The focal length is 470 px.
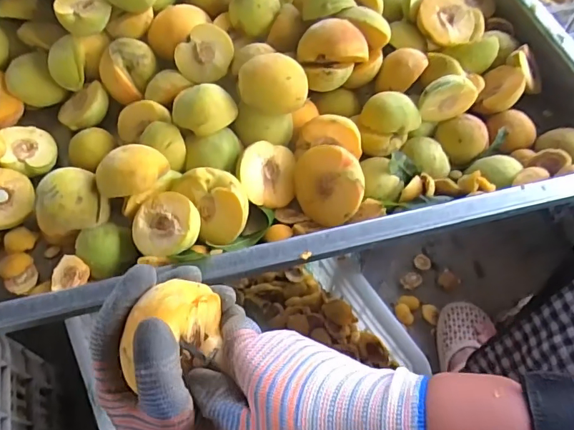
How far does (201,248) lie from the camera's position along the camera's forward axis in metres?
0.444

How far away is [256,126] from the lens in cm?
47.4

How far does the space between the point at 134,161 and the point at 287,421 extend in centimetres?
27.2

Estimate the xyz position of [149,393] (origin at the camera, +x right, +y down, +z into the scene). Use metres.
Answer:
(-0.074, 0.096, 0.250)

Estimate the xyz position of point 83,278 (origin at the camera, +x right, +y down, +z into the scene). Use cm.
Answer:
(-18.8, 5.8, 42.4)

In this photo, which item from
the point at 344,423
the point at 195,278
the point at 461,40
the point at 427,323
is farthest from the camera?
the point at 427,323

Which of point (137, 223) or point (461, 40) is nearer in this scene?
point (137, 223)

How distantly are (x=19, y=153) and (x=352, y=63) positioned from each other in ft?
1.216

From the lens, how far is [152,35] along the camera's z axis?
0.539m

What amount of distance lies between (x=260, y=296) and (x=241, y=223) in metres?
0.274

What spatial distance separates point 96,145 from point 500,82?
451 mm

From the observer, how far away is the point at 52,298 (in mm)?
389

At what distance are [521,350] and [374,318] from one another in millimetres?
169

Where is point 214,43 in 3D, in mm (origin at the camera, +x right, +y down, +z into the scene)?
(-79, -186, 508)

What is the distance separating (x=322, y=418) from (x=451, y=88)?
1.195 ft

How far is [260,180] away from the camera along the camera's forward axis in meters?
0.471

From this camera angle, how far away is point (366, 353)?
0.601 metres

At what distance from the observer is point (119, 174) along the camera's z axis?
415 millimetres

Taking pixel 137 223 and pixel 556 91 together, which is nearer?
pixel 137 223

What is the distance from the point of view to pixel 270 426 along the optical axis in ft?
0.773

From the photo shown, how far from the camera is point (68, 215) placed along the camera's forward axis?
421 mm

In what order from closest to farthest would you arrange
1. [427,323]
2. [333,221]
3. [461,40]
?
1. [333,221]
2. [461,40]
3. [427,323]

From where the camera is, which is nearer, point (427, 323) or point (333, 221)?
point (333, 221)
